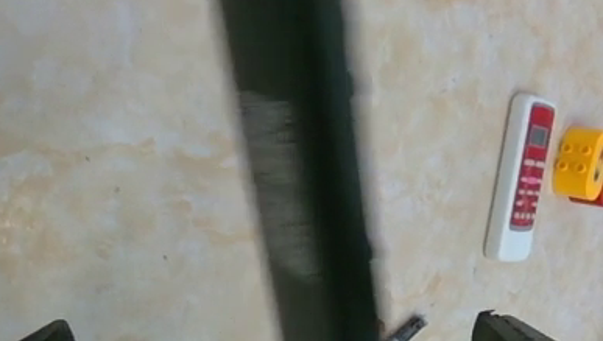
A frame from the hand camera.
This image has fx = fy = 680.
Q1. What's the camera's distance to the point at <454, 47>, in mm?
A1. 474

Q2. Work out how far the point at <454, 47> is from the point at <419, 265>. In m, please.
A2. 0.153

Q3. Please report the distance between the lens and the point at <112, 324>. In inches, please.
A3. 12.0

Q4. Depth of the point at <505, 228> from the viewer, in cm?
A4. 54.0

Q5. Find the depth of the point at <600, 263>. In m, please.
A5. 0.745

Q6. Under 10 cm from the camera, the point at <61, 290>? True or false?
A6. False.

